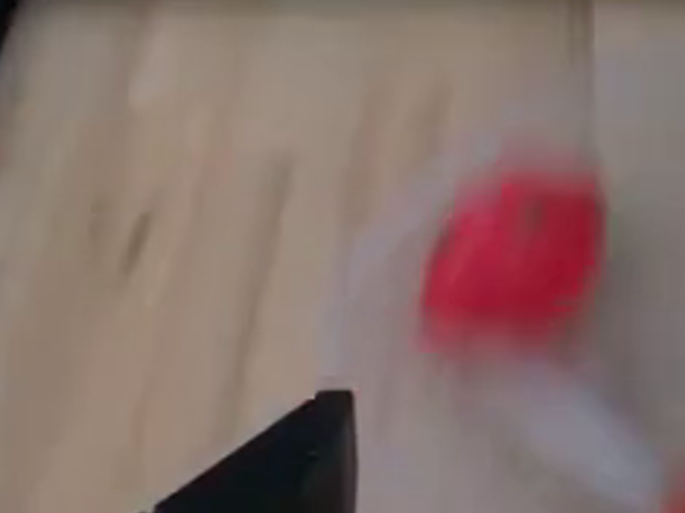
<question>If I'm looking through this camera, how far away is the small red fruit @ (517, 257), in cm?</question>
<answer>The depth is 28.3 centimetres.</answer>
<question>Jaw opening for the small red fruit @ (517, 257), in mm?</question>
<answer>About 52 millimetres.</answer>
